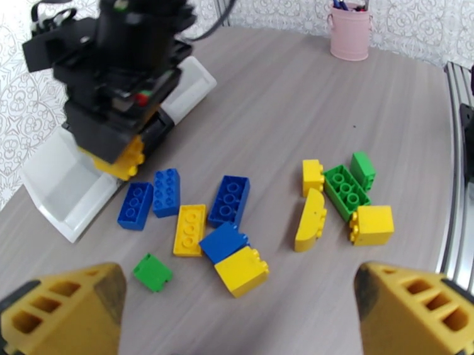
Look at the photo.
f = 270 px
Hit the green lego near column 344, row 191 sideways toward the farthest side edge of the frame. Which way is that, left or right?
left

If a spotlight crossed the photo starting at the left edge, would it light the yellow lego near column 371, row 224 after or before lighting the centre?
after

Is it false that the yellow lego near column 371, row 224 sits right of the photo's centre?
no

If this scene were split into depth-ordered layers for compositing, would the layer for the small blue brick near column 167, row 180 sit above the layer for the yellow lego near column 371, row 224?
no

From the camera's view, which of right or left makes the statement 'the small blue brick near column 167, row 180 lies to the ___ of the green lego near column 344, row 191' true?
left

